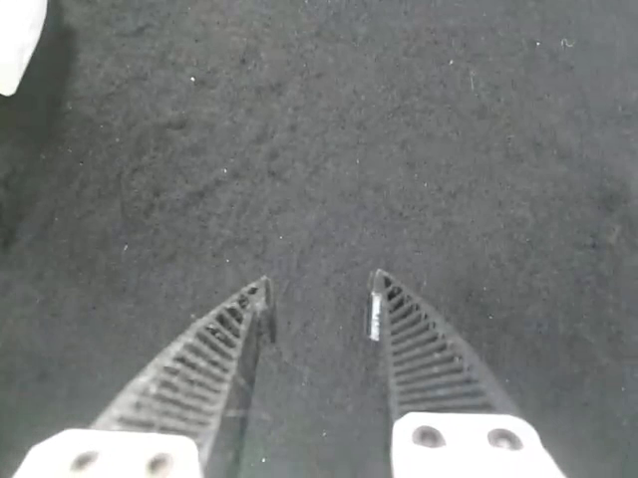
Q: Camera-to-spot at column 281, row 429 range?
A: 6.9 inches
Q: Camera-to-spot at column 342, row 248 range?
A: 7.6 inches
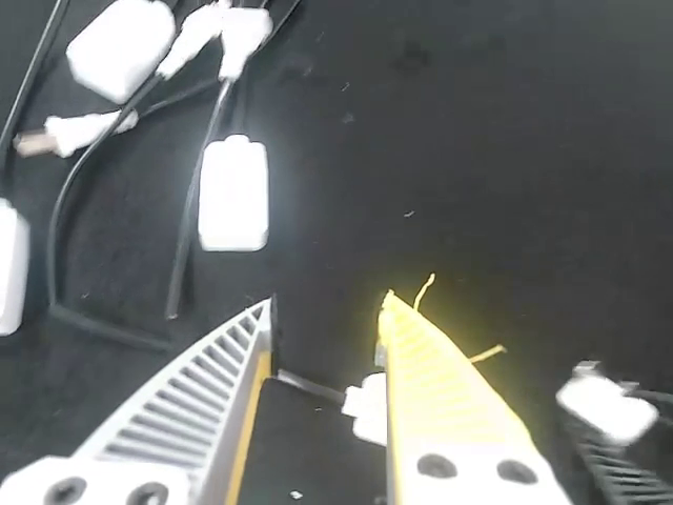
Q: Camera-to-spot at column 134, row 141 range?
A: 9.7 inches
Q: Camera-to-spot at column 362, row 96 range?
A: 11.5 inches
